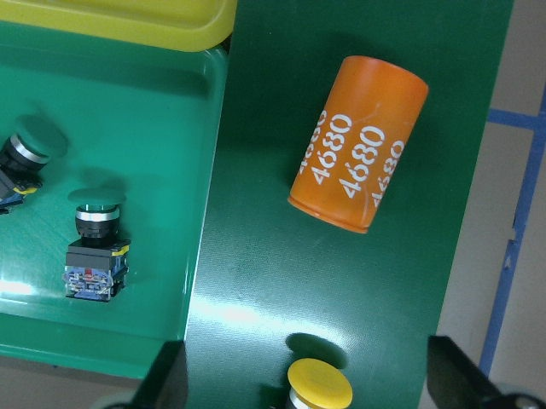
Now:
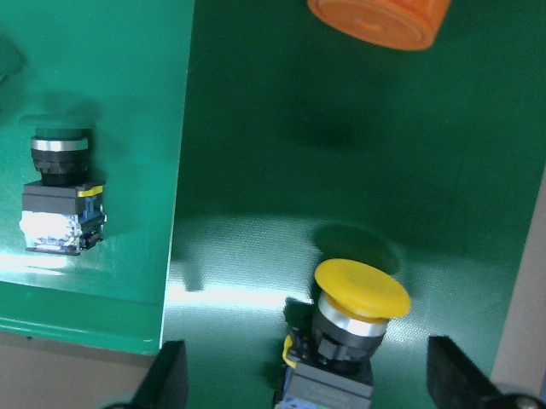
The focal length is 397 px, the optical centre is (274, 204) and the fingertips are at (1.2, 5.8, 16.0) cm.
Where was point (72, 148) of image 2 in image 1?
[108, 218]
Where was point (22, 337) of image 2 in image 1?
[49, 366]
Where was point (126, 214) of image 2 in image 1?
[145, 266]
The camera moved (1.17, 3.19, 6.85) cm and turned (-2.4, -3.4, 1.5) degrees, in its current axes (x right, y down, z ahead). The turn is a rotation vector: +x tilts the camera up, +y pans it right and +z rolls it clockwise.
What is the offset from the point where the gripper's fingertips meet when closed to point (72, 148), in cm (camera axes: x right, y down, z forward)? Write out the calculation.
Match in image 1: (108, 218)
Lens distortion: small
With the camera's turn undone = (108, 218) rotated by (2.4, 3.4, -1.5) degrees = (135, 205)
Disparity in x = 135 - 72 = 63 px
Pixels from centre = 135 - 274 = -139 px
Depth = (focal length * move right - pixels from centre * move ahead) / disparity = (397 * 1.17 - (-139) * 6.85) / 63 = (464.49 - (-952.15)) / 63 = 1416.64 / 63 = 22.5 cm
Right of the camera = (x - centre x) * depth / focal length = (72 - 274) * 22.5 / 397 = -11.4 cm
Down from the camera = (y - centre y) * depth / focal length = (148 - 204) * 22.5 / 397 = -3.2 cm
Offset = (right, down, depth) - fingertips = (-11.4, -3.2, 22.5) - (1.2, 5.8, 16.0) = (-12.6, -9.0, 6.5) cm
Between the fingers? no
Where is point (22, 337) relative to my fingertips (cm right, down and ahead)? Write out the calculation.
Match in image 1: (49, 366)
Lens distortion: small
With the camera's turn undone = (49, 366) rotated by (2.4, 3.4, -1.5) degrees = (86, 348)
Disparity in x = 86 - 22 = 64 px
Pixels from centre = 86 - 274 = -188 px
Depth = (focal length * move right - pixels from centre * move ahead) / disparity = (397 * 1.17 - (-188) * 6.85) / 64 = (464.49 - (-1287.8)) / 64 = 1752.29 / 64 = 27.4 cm
Right of the camera = (x - centre x) * depth / focal length = (22 - 274) * 27.4 / 397 = -17.4 cm
Down from the camera = (y - centre y) * depth / focal length = (337 - 204) * 27.4 / 397 = 9.2 cm
Offset = (right, down, depth) - fingertips = (-17.4, 9.2, 27.4) - (1.2, 5.8, 16.0) = (-18.6, 3.4, 11.4) cm
Between the fingers? no
